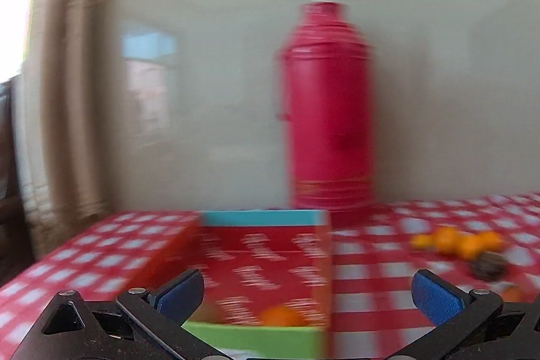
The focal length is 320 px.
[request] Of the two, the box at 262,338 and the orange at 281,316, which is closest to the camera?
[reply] The box.
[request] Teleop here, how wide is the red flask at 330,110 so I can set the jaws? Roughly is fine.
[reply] 14 cm.
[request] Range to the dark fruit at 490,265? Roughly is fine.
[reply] 29 cm.
